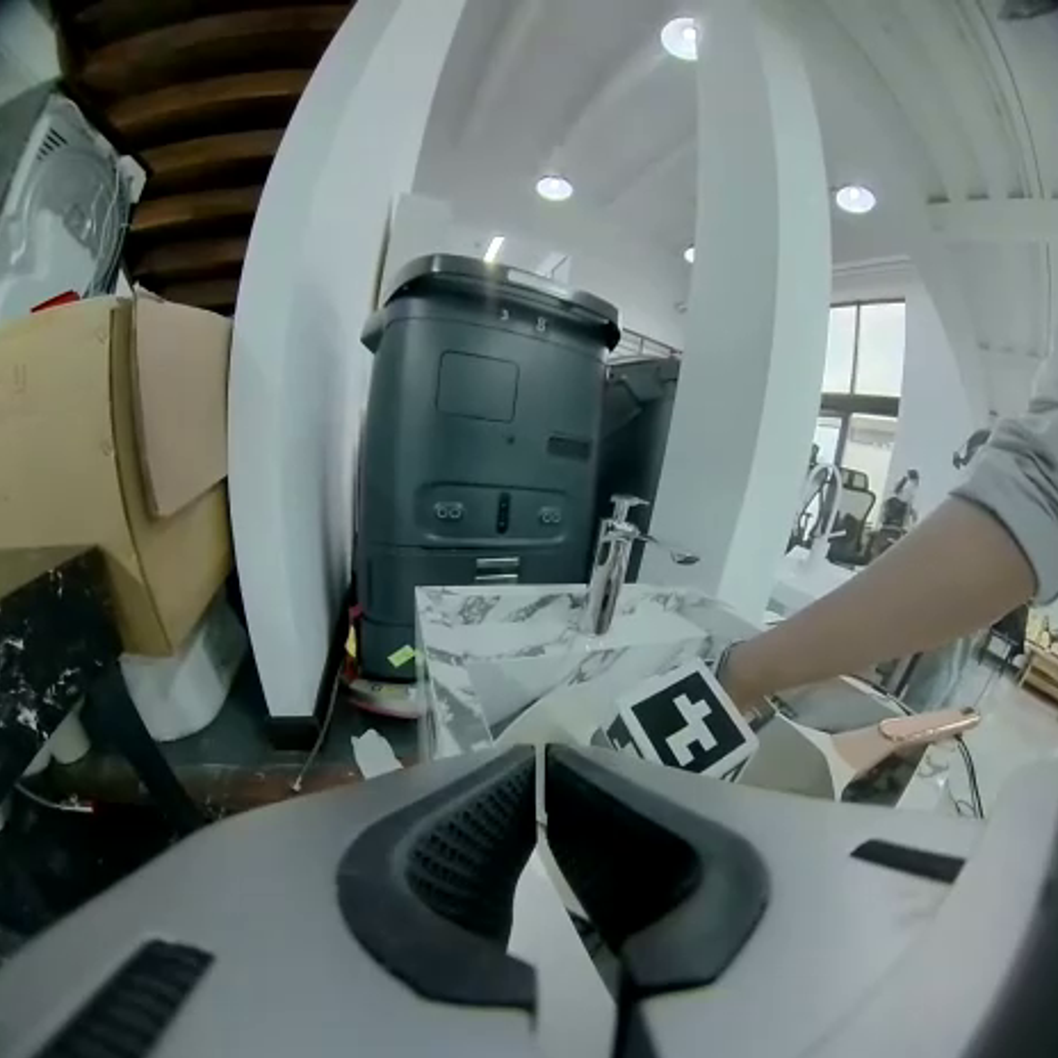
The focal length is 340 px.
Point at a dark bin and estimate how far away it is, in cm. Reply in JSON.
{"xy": [484, 457], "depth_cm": 69.9}
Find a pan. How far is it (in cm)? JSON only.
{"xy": [815, 769], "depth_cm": 25.2}
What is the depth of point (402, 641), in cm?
77.3
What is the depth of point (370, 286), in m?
1.14
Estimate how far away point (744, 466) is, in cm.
58.9
